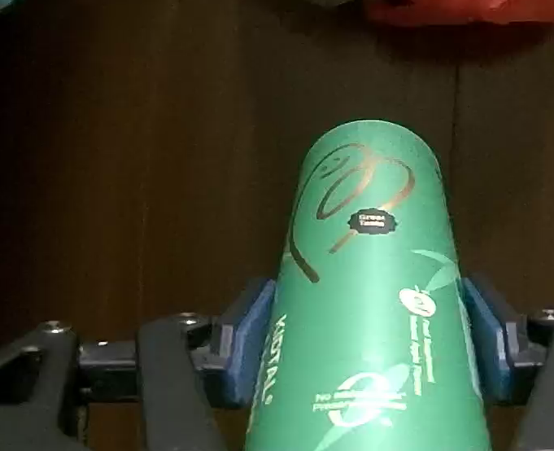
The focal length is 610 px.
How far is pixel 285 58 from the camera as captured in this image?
0.239 metres

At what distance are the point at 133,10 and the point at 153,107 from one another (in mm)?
43

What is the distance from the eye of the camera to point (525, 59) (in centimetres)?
24.0

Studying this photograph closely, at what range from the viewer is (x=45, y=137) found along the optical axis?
0.246 metres

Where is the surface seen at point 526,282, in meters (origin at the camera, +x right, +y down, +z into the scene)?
(0.101, 0.025, 0.236)

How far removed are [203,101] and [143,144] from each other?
3.0 cm

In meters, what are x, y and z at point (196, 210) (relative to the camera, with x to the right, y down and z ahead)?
(-0.032, -0.006, 0.241)

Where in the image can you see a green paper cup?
(368, 220)

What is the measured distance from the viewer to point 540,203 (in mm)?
236

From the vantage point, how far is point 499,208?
9.34 inches

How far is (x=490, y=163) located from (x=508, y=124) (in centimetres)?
1.9

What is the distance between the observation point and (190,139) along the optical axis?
0.241 m

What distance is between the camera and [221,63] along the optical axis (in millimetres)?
240

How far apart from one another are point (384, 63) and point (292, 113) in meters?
0.042

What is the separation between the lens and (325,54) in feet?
0.778
